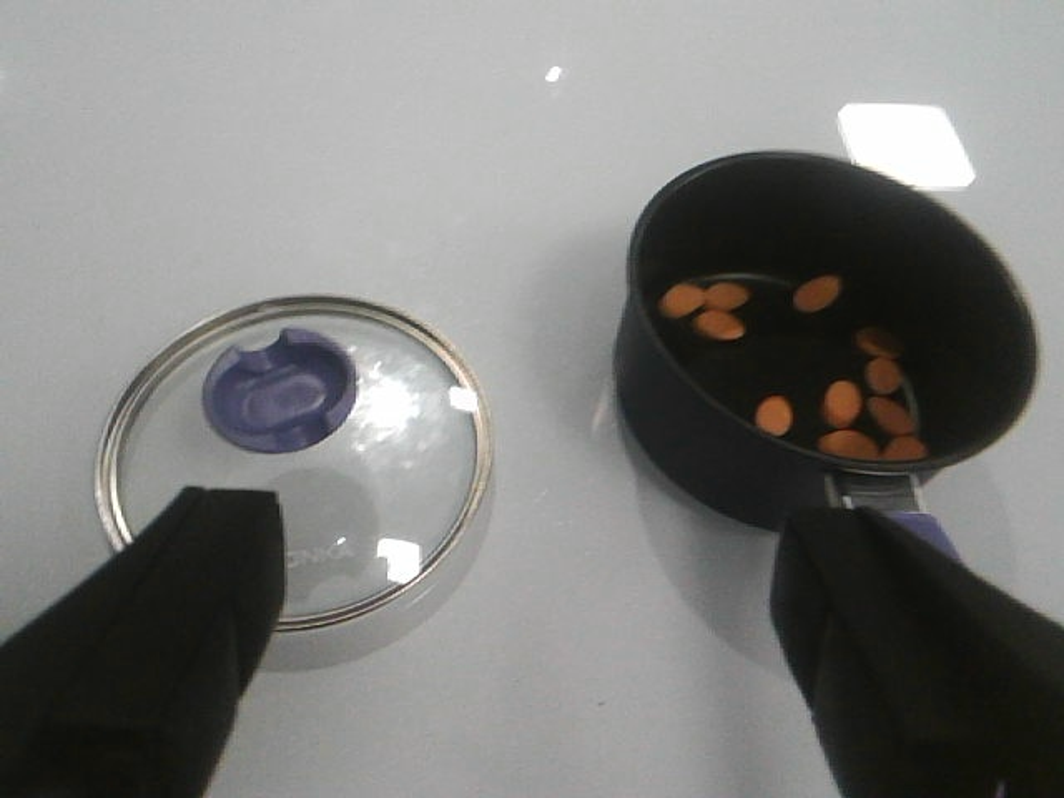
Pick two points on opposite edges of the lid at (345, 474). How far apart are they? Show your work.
Actual size ≈ 17.4 cm
Endpoints: (141, 372), (461, 532)
Size in the image = √((461 − 141)² + (532 − 372)²) = 358 px
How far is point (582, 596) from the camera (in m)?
0.352
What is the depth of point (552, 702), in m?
0.327
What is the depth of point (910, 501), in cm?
30.0
